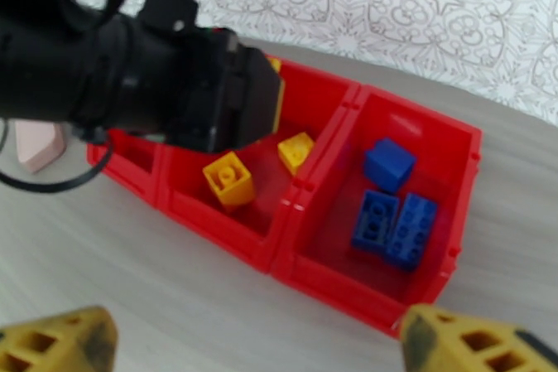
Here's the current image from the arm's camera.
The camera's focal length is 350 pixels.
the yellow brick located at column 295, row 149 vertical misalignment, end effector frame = Down by 6 cm
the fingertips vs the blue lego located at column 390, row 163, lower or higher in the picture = Lower
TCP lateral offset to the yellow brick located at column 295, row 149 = Right by 3 cm
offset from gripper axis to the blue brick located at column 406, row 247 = Right by 12 cm, then down by 10 cm
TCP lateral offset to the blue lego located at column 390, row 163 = Right by 11 cm
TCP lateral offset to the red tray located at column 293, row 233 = Right by 2 cm
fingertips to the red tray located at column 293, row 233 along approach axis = 13 cm
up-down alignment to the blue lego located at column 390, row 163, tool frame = Down by 5 cm
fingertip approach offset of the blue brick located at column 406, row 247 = 14 cm
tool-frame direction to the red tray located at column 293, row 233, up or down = Down
